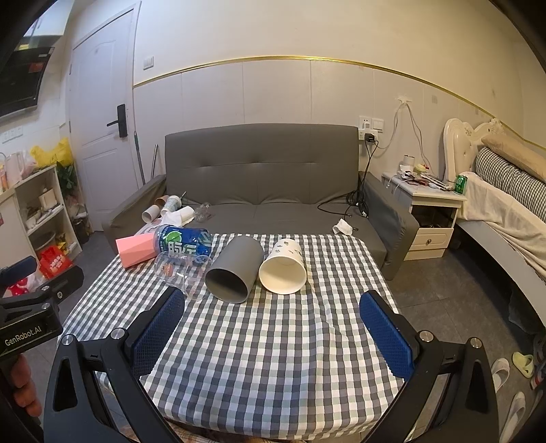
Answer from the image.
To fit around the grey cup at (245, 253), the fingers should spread 64mm.
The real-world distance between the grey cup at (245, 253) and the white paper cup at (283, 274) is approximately 66mm.
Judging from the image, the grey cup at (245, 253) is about 112mm long.
